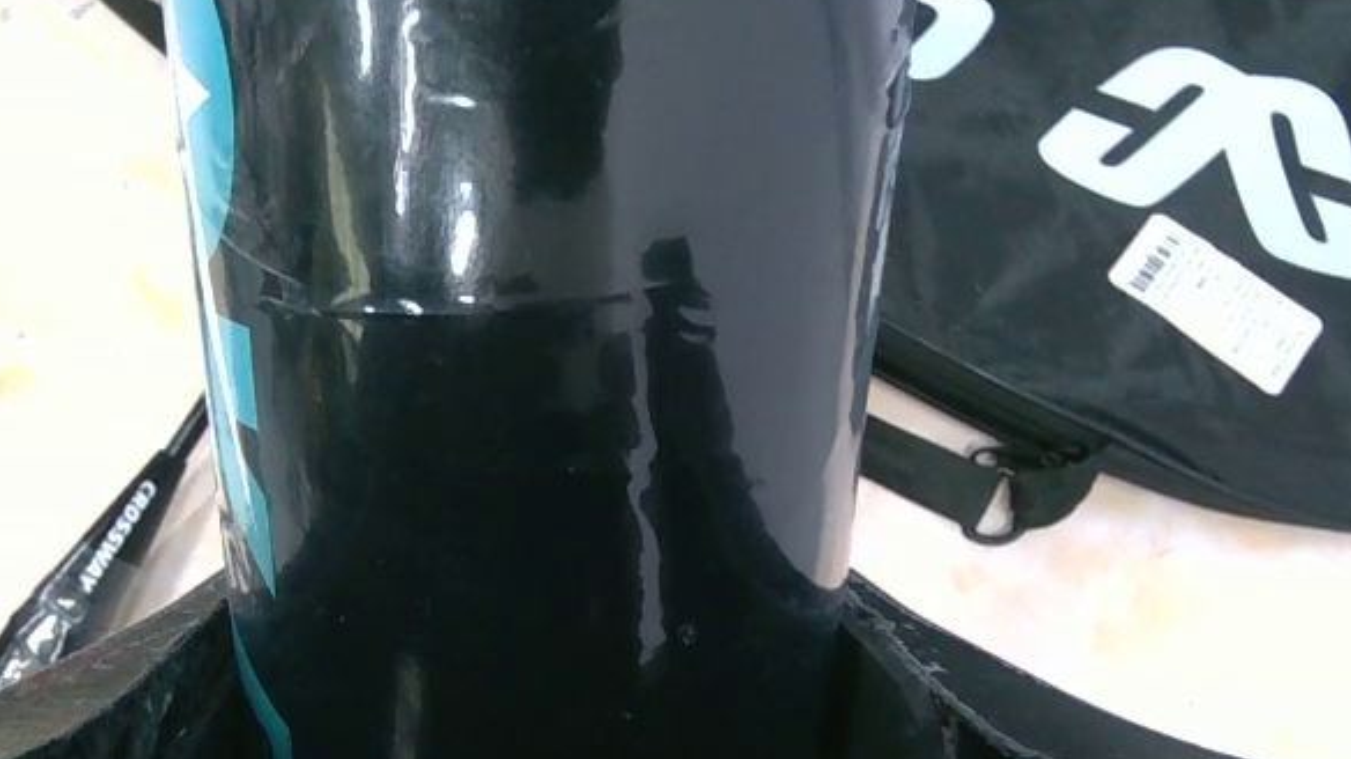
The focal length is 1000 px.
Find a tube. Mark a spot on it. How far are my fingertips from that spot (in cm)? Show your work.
Where the fingertips would meet: at (546, 557), depth ≈ 14.9 cm
Tube: at (540, 63), depth ≈ 6.6 cm
Forward = object depth - fingertip depth = 6.6 - 14.9 = -8.3 cm
Right of the fingertips ≈ 0.2 cm
Down from the fingertips ≈ -4.4 cm
Straight-line distance = √(forward² + right² + down²) = √((-8.3)² + 0.2² + (-4.4)²) = 9.4 cm
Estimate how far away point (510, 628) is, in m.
0.08
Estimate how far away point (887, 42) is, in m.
0.08
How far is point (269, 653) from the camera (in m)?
0.09
